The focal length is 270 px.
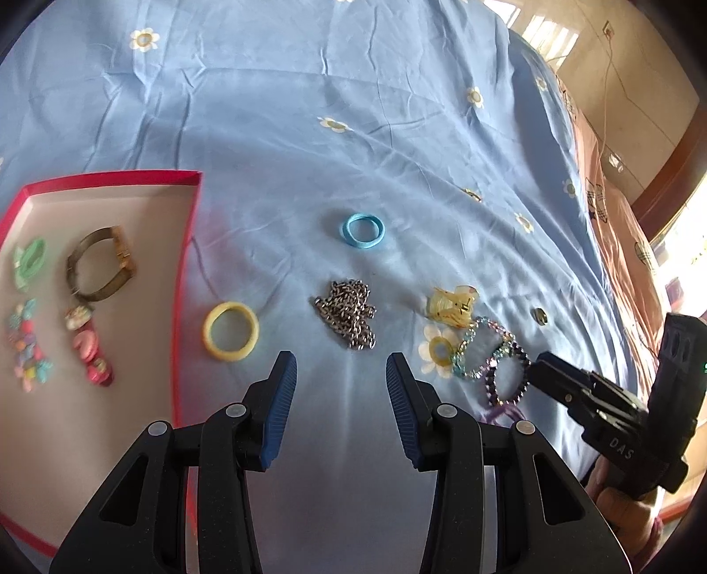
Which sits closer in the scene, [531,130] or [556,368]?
[556,368]

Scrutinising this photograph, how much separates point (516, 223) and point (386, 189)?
245mm

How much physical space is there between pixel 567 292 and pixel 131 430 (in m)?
0.487

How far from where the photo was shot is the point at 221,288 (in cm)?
17.3

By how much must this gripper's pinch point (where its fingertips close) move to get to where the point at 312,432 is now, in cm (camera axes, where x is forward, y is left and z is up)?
(0.7, 1.6, -4.4)

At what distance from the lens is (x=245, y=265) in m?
0.188

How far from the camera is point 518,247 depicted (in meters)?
0.295

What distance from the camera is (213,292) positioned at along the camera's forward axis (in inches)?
6.67

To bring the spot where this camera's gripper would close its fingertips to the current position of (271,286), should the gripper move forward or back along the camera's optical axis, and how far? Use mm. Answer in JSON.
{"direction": "forward", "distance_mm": 54}

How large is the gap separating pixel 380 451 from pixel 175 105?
0.434 m

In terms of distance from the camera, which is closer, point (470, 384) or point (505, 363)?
point (470, 384)

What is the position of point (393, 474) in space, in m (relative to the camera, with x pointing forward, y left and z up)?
(0.132, -0.031, -0.108)

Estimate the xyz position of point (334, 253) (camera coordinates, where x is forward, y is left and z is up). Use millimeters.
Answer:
(215, 5, 30)

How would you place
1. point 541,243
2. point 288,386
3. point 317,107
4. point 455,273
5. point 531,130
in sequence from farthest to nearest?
point 531,130, point 541,243, point 317,107, point 455,273, point 288,386

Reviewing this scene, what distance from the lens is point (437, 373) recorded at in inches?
7.24

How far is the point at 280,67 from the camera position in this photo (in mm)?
296

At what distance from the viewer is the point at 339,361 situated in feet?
0.551

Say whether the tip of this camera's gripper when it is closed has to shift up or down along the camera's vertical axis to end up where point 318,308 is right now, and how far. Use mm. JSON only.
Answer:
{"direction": "up", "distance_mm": 23}

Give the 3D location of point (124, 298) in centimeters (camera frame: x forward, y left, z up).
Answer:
(13.8, 14.2, -0.5)

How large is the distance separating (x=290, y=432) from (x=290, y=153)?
250 mm

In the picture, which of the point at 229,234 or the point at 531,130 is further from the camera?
the point at 531,130

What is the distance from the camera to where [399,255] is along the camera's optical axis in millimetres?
233

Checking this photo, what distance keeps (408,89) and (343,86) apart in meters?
0.120

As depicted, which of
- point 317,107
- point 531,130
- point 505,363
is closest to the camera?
point 505,363

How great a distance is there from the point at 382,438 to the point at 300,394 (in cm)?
5.6

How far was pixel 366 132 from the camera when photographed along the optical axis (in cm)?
33.3

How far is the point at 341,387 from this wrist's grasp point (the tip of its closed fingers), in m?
0.036
